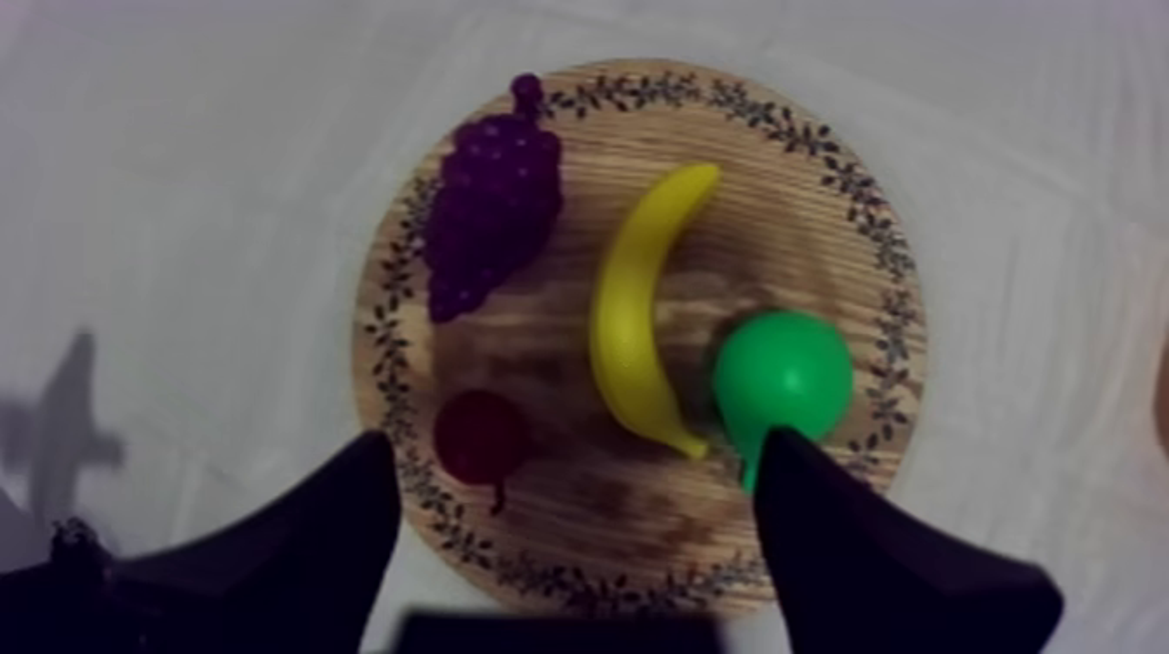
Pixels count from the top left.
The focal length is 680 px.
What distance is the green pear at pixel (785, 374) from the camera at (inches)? The depth is 11.4 inches.
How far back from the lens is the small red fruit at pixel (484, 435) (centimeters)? Approximately 31.8 centimeters.
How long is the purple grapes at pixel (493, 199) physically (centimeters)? 12.4 centimeters or so.
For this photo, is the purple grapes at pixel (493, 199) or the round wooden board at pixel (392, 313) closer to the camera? The purple grapes is closer.
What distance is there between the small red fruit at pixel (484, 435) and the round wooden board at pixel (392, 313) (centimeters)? The distance is about 9.2 centimeters.
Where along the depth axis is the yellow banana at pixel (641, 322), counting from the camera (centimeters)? Maybe 32.0 centimeters.
